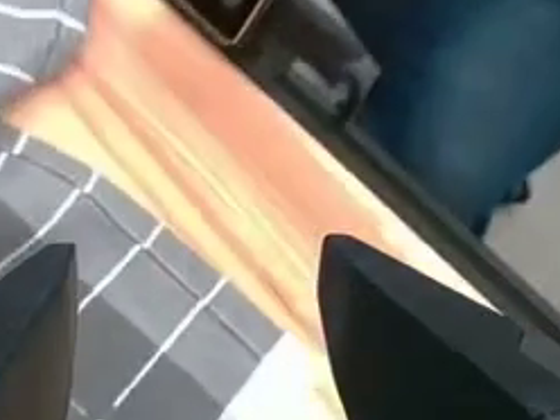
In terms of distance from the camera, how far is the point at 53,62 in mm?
285

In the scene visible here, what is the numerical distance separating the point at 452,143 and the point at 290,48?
417mm

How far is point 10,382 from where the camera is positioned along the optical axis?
6.6cm

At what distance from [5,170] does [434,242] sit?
17.6 cm

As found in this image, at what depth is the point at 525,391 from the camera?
0.226 ft

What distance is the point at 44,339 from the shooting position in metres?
0.08

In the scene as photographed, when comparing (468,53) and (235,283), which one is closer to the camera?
(235,283)

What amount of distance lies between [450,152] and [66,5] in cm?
46.1

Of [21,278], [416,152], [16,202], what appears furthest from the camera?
[416,152]

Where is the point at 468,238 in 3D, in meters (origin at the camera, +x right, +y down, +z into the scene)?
(0.076, 0.011, 0.328)

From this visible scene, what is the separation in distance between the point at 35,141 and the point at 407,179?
0.16 meters

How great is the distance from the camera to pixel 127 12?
308 mm

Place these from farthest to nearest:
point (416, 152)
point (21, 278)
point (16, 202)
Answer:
1. point (416, 152)
2. point (16, 202)
3. point (21, 278)

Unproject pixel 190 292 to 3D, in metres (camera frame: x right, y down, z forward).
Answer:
(-0.034, 0.030, 0.270)

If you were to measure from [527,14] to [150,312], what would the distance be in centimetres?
56.0

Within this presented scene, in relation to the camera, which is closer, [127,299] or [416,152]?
[127,299]

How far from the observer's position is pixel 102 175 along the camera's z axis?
275 millimetres

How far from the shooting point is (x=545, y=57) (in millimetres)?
701

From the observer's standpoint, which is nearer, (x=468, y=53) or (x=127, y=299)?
(x=127, y=299)

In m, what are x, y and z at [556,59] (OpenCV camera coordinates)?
(0.241, -0.136, 0.703)

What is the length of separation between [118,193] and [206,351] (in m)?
0.07

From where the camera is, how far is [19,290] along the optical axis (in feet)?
0.27

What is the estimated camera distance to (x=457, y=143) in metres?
0.69
